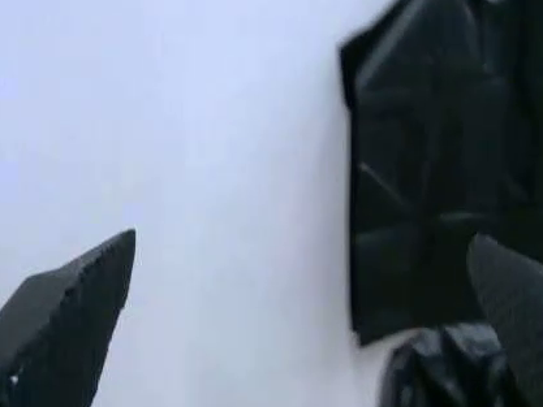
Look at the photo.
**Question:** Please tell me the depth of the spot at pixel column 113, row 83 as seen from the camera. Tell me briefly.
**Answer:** The spot at pixel column 113, row 83 has a depth from the camera of 18.8 inches.

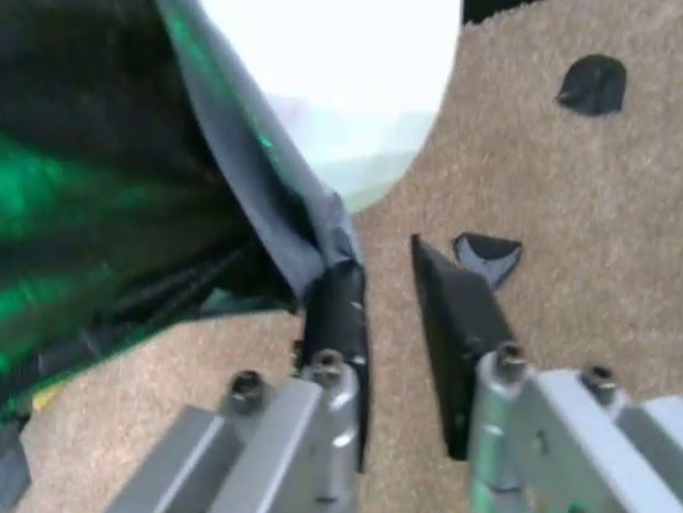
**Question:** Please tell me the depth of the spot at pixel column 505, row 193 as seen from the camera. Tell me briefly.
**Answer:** The spot at pixel column 505, row 193 has a depth from the camera of 17.1 inches.

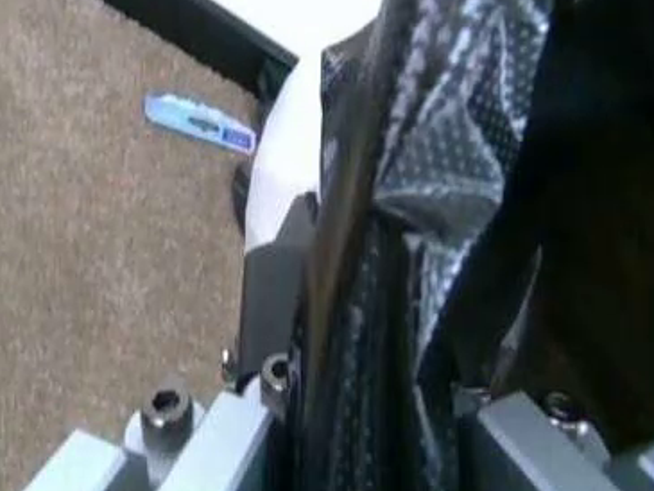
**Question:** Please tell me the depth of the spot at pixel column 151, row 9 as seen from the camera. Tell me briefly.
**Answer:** The spot at pixel column 151, row 9 has a depth from the camera of 18.9 inches.

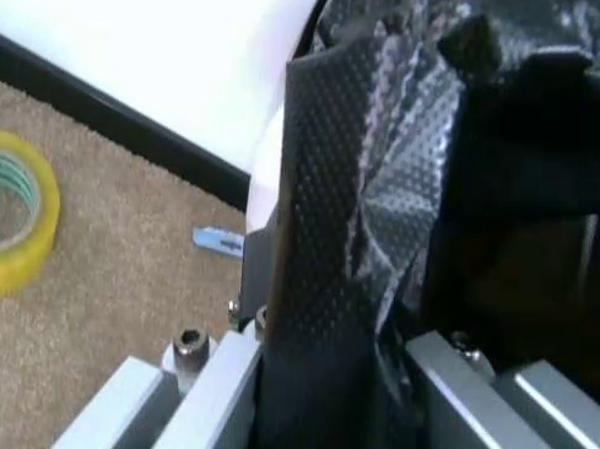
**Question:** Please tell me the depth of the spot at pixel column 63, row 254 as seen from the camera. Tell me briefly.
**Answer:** The spot at pixel column 63, row 254 has a depth from the camera of 16.4 inches.

